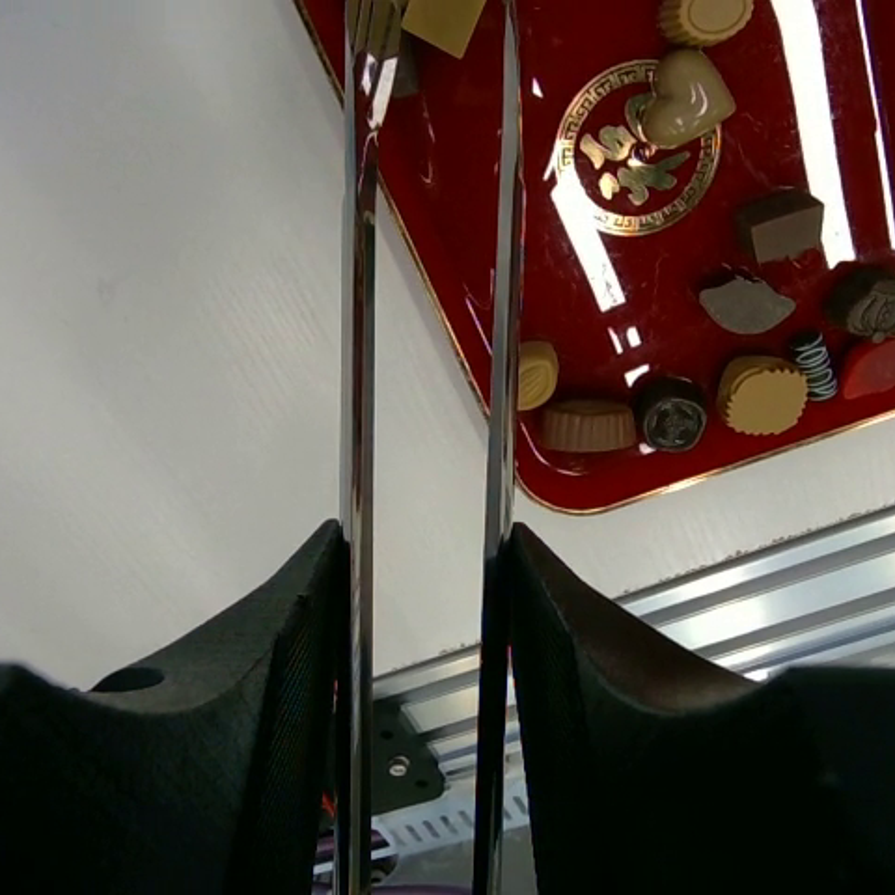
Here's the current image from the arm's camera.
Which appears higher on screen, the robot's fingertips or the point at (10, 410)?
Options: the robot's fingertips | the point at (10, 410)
the point at (10, 410)

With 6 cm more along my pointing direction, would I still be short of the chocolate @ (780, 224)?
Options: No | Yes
Yes

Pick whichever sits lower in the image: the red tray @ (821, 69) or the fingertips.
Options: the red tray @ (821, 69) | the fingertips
the fingertips

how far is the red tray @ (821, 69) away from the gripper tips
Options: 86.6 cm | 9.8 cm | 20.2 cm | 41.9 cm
20.2 cm

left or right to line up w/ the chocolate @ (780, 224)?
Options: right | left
right

